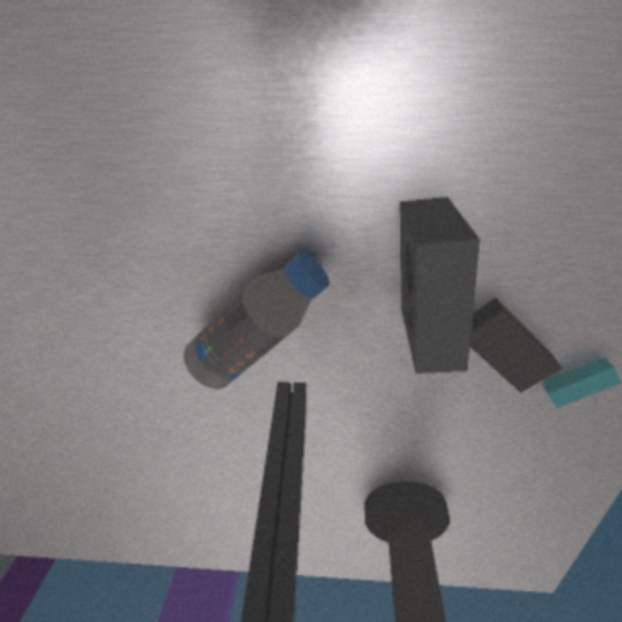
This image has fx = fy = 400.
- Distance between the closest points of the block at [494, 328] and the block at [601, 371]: 21 millimeters
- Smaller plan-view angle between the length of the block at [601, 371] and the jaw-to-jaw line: 37°
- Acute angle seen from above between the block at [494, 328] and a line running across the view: 42°
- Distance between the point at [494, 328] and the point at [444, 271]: 107 millimeters
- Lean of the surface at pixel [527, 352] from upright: 90°
